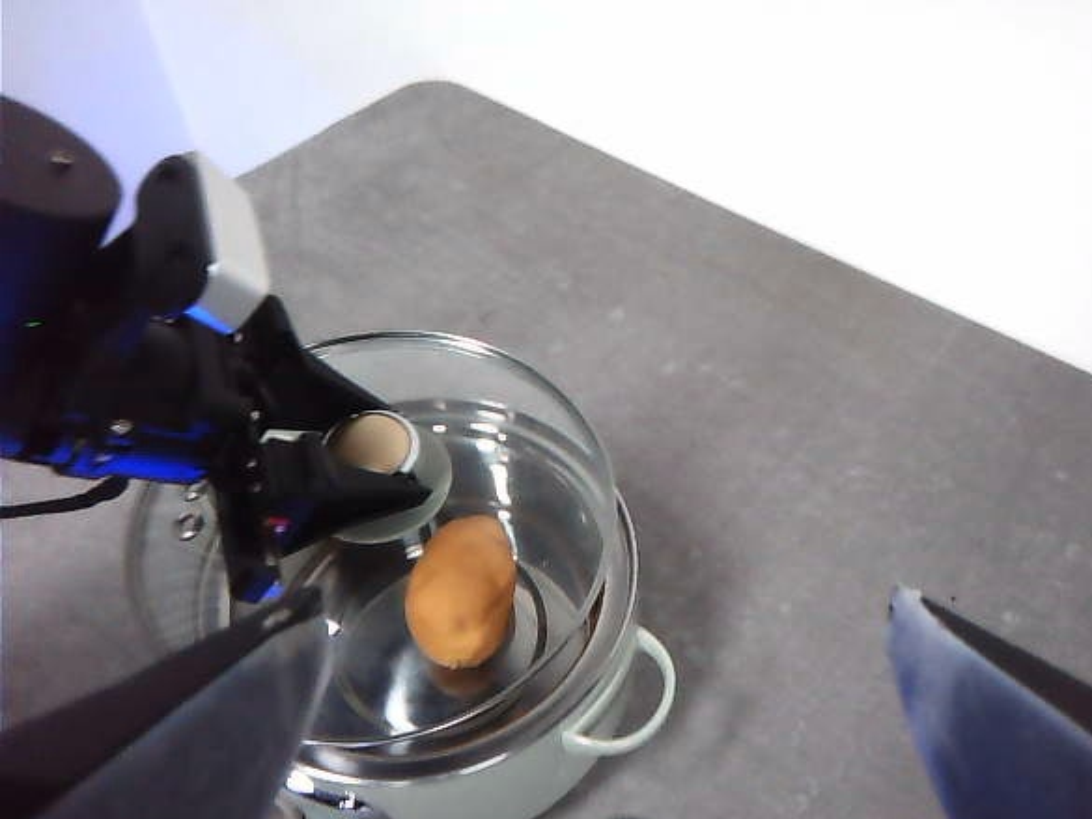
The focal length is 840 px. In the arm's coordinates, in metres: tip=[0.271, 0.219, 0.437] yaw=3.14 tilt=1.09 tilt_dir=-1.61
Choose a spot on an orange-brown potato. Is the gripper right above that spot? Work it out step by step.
Orange-brown potato: at (460, 592)
Where the gripper would land: below the image
Gap right in the image: about -0.060 m
Gap up in the image: about 0.186 m
Image right, in the arm's axes = (cos(yaw), sin(yaw)) = (cos(3.14), sin(3.14)) = (-1.000, 0.002)
Image up, in the arm's axes = (-sin(yaw), cos(yaw)) = (-0.002, -1.000)
Move = gap right * image right + gap up * image up = -0.060 * (-1.000, 0.002) + 0.186 * (-0.002, -1.000) = (0.060, -0.186) m
Target = tip + move = (0.271, 0.219) + (0.060, -0.186) = (0.331, 0.033) m
Length of the move = sqrt(0.060^2 + (-0.186)^2) = 0.195 m
Lined up (within 0.02 m)? 0.195 >= 0.02, so no
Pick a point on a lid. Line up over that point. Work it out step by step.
Lid: at (525, 441)
Where the gripper would land: below the image
Gap right in the image: about -0.029 m
Gap up in the image: about 0.272 m
Image right, in the arm's axes = (cos(yaw), sin(yaw)) = (cos(3.14), sin(3.14)) = (-1.000, 0.002)
Image up, in the arm's axes = (-sin(yaw), cos(yaw)) = (-0.002, -1.000)
Move = gap right * image right + gap up * image up = -0.029 * (-1.000, 0.002) + 0.272 * (-0.002, -1.000) = (0.028, -0.272) m
Target = tip + move = (0.271, 0.219) + (0.028, -0.272) = (0.299, -0.053) m
Length of the move = sqrt(0.028^2 + (-0.272)^2) = 0.273 m
Already lined up (within 0.02 m)? 0.273 >= 0.02, so no
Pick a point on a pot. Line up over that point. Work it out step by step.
Pot: at (559, 745)
Where the gripper would land: below the image
Gap right in the image: about 0.001 m
Gap up in the image: about 0.097 m
Image right, in the arm's axes = (cos(yaw), sin(yaw)) = (cos(3.14), sin(3.14)) = (-1.000, 0.002)
Image up, in the arm's axes = (-sin(yaw), cos(yaw)) = (-0.002, -1.000)
Move = gap right * image right + gap up * image up = 0.001 * (-1.000, 0.002) + 0.097 * (-0.002, -1.000) = (-0.001, -0.097) m
Target = tip + move = (0.271, 0.219) + (-0.001, -0.097) = (0.270, 0.122) m
Length of the move = sqrt((-0.001)^2 + (-0.097)^2) = 0.097 m
Already lined up (within 0.02 m)? 0.097 >= 0.02, so no
